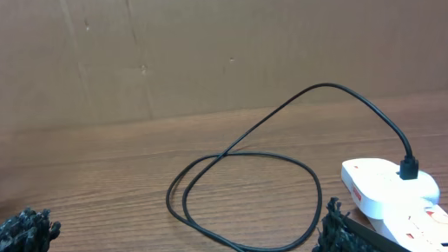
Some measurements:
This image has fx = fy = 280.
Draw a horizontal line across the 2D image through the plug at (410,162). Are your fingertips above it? No.
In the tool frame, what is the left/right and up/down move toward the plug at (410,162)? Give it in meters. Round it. Right by 0.21 meters / down by 0.07 meters.
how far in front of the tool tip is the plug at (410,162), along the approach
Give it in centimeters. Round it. 15 centimeters.
